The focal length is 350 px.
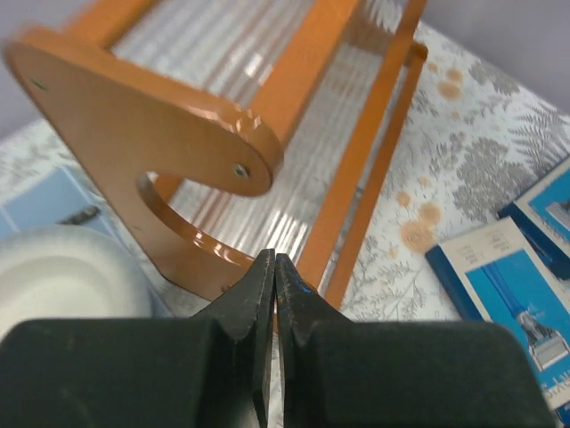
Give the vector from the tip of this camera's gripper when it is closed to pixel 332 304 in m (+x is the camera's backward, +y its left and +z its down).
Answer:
(-0.223, -0.060, 0.075)

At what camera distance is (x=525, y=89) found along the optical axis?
0.58 m

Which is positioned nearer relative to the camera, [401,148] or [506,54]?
[401,148]

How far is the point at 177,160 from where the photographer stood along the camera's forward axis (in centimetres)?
13.9

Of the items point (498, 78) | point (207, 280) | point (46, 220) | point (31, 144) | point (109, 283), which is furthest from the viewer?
point (498, 78)

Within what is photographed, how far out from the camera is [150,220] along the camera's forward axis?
0.22 metres

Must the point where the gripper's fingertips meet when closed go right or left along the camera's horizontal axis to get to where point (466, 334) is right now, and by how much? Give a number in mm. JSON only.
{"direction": "right", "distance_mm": 19}

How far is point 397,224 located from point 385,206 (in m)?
0.03

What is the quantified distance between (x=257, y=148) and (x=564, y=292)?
1.605 feet

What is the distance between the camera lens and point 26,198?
414 millimetres

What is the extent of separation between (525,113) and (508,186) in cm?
15.8

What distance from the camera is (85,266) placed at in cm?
35.9

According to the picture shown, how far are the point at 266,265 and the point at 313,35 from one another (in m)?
0.10

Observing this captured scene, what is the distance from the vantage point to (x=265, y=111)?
12.9cm

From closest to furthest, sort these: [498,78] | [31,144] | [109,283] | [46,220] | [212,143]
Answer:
[212,143] → [109,283] → [46,220] → [31,144] → [498,78]

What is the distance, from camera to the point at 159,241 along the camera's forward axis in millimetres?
252

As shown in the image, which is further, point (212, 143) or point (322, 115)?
point (322, 115)

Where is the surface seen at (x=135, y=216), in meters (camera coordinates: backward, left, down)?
(-0.226, 0.092, -0.001)

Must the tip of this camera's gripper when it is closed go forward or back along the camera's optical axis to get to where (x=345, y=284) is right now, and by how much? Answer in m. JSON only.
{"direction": "forward", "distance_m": 0.233}

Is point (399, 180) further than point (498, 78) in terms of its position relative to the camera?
No

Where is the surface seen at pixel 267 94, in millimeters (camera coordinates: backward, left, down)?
(-133, 4, -46)

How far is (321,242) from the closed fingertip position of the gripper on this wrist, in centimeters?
11.1

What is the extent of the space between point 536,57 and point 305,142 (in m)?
0.44

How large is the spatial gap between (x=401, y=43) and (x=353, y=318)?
0.30 metres

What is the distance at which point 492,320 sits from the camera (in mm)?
369

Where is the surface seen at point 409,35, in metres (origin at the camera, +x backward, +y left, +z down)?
(-0.371, -0.141, -0.195)

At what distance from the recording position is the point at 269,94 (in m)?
0.13
